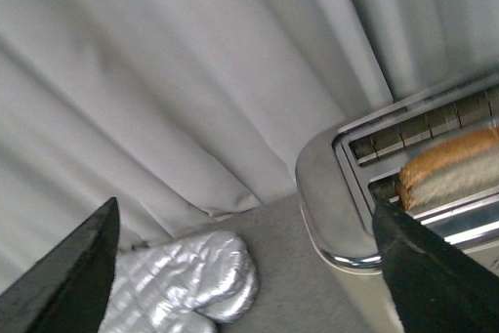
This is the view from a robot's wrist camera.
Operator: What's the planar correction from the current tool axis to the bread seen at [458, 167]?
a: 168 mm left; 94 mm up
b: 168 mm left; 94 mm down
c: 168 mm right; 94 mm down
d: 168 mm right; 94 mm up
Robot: c: 168 mm right; 94 mm down
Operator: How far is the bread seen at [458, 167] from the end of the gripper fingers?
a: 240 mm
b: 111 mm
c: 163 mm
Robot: a: 240 mm
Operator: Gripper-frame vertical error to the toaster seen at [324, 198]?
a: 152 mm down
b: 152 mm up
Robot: a: 152 mm down
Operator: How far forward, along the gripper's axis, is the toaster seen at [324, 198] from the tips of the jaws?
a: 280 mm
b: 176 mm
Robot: b: 176 mm
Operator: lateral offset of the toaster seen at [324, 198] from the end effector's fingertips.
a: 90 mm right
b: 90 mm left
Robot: a: 90 mm right
